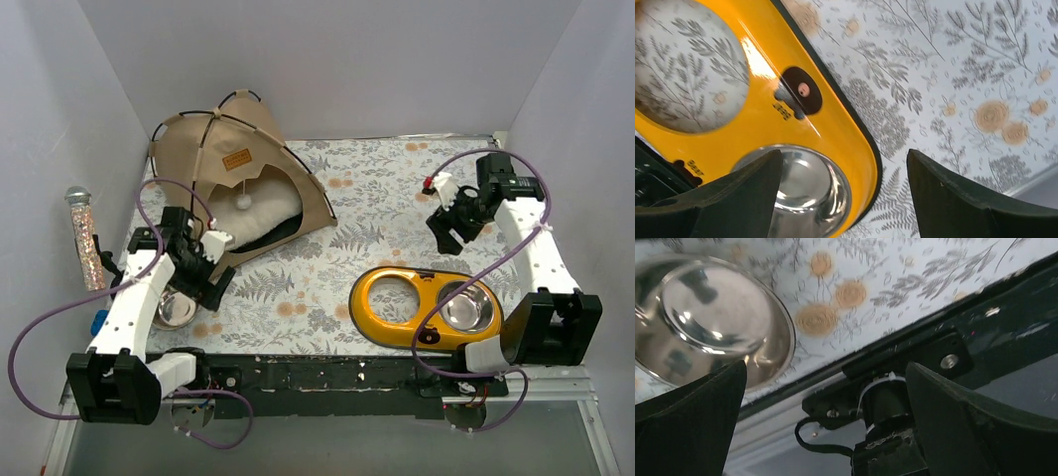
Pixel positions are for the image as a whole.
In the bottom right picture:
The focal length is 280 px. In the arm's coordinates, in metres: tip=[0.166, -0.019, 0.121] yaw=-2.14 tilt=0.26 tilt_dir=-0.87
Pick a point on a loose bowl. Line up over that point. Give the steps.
Loose bowl: at (694, 322)
Spot straight below the gripper: (818, 282)
Gap right in the image ≈ -0.114 m
Gap up in the image ≈ -0.036 m
Image right, in the arm's axes = (cos(yaw), sin(yaw)) = (cos(-2.14), sin(-2.14)) = (-0.539, -0.842)
Image up, in the arm's axes = (-sin(yaw), cos(yaw)) = (0.842, -0.539)
Move = gap right × image right + gap up × image up = -0.114 × (-0.539, -0.842) + (-0.036) × (0.842, -0.539) = (0.031, 0.115) m
Target = tip + move = (0.166, -0.019) + (0.031, 0.115) = (0.197, 0.096) m
Length of the move = √(0.031² + 0.115²) = 0.119 m
Lined up before moving (within 0.02 m)? 0.119 ≥ 0.02, so no
